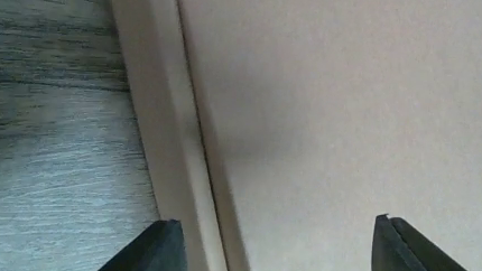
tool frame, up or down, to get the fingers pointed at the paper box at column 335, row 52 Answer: up
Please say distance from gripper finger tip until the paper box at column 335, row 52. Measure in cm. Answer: 6
